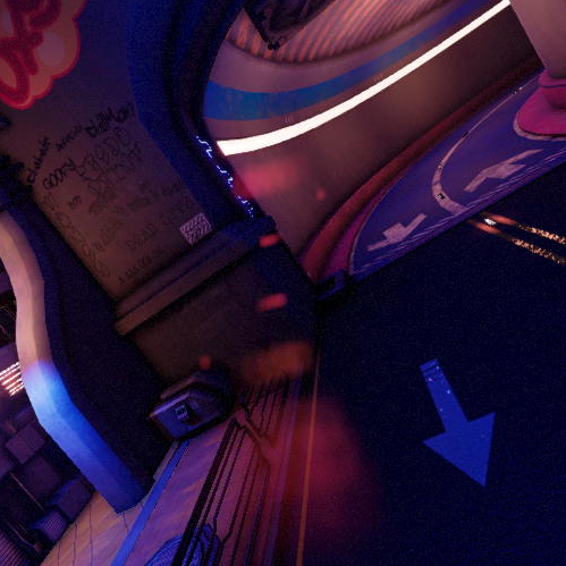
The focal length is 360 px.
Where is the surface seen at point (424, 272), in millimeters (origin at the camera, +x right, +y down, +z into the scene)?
(4339, -343, 11308)

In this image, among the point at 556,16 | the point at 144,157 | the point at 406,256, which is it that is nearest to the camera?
the point at 144,157

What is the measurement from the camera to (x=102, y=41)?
31.3ft

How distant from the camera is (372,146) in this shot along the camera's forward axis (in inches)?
1374

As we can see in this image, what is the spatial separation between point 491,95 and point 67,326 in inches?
1940

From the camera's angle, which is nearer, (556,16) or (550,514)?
(550,514)

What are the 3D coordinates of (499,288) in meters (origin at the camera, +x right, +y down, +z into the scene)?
(4.75, 0.10, 8.16)

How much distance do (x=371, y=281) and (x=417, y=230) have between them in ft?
12.5

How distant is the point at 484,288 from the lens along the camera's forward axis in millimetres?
8514

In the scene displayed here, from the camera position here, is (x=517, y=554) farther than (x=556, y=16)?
No

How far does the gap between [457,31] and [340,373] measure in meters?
47.6

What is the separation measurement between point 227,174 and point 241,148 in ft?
23.3

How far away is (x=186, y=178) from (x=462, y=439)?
9318 mm

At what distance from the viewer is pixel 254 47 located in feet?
60.5

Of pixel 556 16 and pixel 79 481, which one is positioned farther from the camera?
pixel 556 16

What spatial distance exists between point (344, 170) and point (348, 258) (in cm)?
1525

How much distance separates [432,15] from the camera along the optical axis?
120ft

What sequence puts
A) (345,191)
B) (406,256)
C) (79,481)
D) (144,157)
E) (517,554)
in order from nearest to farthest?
(517,554)
(144,157)
(79,481)
(406,256)
(345,191)

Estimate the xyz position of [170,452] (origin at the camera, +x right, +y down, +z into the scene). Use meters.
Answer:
(-3.30, 4.91, 10.74)

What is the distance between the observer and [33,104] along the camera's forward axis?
33.9ft

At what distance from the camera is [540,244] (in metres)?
8.70

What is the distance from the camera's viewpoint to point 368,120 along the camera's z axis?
35456 millimetres

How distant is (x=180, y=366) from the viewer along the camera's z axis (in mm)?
11980
